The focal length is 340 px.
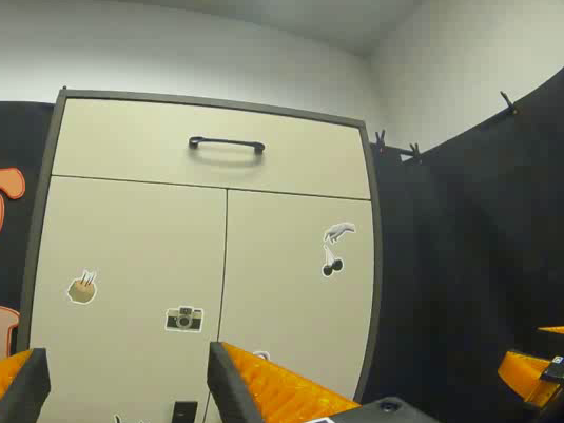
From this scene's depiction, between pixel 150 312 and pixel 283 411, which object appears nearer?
pixel 283 411

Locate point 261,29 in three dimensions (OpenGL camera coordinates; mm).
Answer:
(-6, 1359, -1994)

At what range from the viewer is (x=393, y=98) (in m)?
2.123

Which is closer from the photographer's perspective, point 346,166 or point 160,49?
point 346,166

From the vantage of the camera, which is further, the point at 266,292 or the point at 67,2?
the point at 67,2

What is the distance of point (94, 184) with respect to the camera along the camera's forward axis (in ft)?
1.343

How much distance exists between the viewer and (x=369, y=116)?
221.1 centimetres

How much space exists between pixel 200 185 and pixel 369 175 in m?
0.299

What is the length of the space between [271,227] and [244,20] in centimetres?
212.9

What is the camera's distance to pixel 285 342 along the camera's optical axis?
1.526ft

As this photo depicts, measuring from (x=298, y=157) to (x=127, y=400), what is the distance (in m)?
0.486

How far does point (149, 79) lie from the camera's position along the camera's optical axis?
158.1 cm

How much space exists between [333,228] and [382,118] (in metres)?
1.953

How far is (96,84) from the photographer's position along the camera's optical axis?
4.733 feet

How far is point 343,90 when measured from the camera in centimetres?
216.7

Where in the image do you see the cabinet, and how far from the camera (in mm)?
(206, 307), 431 mm

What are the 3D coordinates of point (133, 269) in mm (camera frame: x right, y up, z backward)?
(-189, -89, -404)

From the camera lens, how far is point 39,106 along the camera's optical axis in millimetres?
762
